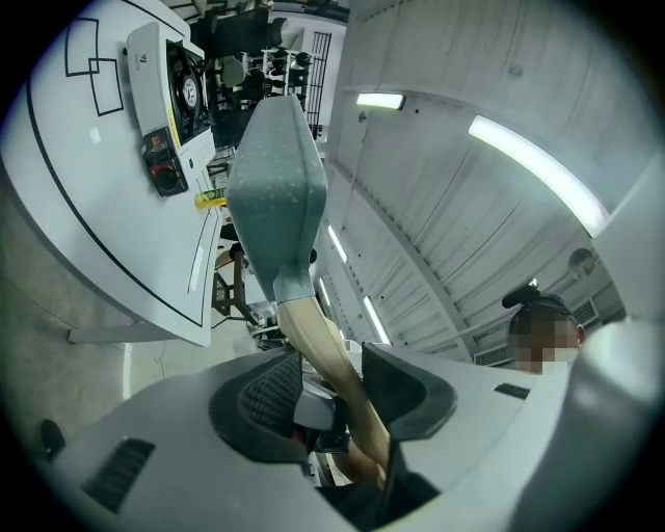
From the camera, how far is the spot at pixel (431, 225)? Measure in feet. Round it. 6
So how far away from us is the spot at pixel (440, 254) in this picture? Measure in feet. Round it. 6
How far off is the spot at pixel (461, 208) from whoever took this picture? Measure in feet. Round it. 5
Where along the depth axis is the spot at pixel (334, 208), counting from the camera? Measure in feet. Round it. 14
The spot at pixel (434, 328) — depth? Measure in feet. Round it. 7
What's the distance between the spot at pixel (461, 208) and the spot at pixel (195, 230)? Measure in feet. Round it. 7
